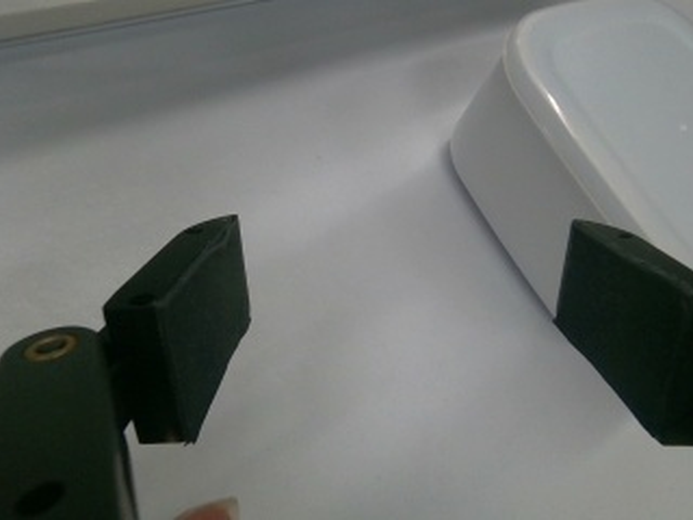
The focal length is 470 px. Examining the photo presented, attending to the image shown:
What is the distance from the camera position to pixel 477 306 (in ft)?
0.596

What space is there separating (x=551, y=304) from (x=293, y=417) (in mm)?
108

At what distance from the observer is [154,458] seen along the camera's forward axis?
0.426 ft

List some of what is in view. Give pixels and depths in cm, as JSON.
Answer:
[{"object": "container", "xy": [661, 139], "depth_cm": 15.5}]

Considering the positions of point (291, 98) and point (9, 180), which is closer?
point (9, 180)

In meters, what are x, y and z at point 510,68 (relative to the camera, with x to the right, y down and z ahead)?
(0.055, -0.065, 0.155)

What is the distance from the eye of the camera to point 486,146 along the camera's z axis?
17.9 centimetres

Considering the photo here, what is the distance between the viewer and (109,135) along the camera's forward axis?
0.168 meters

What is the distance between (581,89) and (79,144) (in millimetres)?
171

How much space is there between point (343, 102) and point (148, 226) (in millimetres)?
99

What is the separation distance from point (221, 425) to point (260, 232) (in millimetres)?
66

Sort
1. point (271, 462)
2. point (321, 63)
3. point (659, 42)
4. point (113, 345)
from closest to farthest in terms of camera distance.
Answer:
point (113, 345) → point (271, 462) → point (659, 42) → point (321, 63)

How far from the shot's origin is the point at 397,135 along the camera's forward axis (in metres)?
0.208

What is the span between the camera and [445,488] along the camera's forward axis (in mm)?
148

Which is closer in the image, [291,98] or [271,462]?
[271,462]

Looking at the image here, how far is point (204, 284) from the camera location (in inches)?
3.19

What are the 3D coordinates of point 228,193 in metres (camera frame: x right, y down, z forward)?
(-0.042, -0.024, 0.171)

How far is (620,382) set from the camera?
3.49 inches
